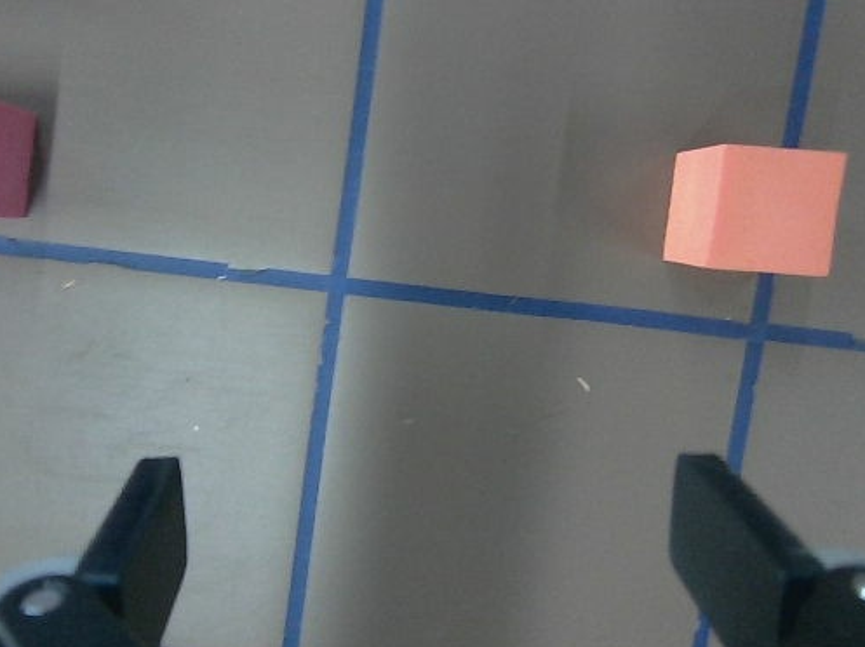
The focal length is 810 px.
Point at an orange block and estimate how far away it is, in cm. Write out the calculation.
Position in the image: (754, 207)
Opposite edges: (671, 202), (836, 215)
Size in pixels = sqrt((836 - 671)**2 + (215 - 202)**2) = 166 px
Actual size ~ 8.1 cm
Depth = focal length * actual size / size in pixels = 810 * 8.1 / 166 = 39.5 cm
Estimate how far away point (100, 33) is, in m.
0.455
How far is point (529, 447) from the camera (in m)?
0.472
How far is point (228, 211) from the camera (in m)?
0.462
